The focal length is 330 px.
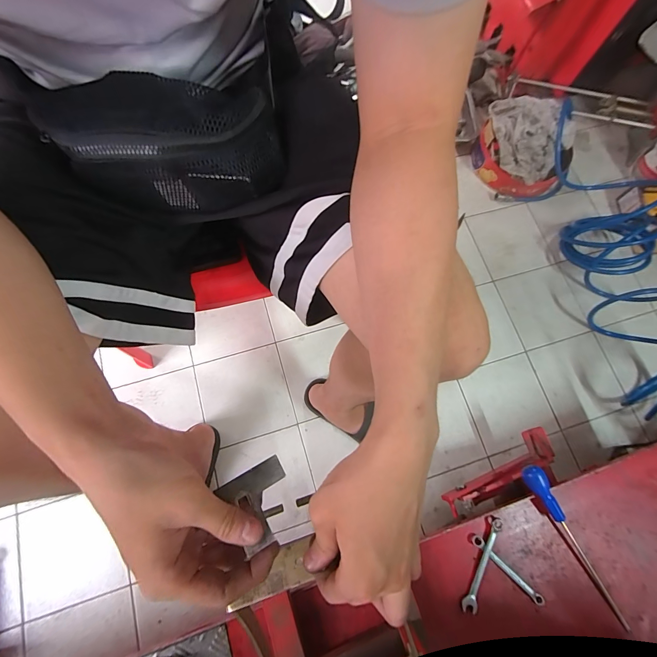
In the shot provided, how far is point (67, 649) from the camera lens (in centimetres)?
60.8

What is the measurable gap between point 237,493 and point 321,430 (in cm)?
51.8

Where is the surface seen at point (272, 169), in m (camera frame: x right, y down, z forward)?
(-0.054, -0.153, 0.317)

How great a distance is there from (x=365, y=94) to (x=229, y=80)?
17.7 centimetres

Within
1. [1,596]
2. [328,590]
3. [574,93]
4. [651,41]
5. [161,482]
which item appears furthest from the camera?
[574,93]

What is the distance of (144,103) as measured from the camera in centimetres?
26.0

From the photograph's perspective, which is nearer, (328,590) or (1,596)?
(328,590)

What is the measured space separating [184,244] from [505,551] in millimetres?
672

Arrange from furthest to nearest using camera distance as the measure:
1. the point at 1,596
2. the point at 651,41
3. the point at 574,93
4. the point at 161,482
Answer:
the point at 574,93, the point at 651,41, the point at 1,596, the point at 161,482

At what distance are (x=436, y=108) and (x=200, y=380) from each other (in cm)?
70.4

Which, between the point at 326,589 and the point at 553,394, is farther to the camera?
the point at 553,394

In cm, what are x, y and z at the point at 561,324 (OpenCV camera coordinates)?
(59.3, -1.0, 83.7)

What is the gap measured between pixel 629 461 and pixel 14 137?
3.177ft

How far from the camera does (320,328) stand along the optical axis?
822mm

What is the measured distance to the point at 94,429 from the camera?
21.1 cm

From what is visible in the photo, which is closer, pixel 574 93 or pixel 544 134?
pixel 544 134

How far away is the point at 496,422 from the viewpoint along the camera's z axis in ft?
2.528

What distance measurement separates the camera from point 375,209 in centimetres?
24.5

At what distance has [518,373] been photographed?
31.66 inches

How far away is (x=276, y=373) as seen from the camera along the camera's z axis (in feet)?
2.564

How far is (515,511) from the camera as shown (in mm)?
555

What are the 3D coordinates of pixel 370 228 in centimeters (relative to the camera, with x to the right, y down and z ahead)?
(3.1, -7.5, 24.8)

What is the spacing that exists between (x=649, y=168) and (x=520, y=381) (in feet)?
2.330
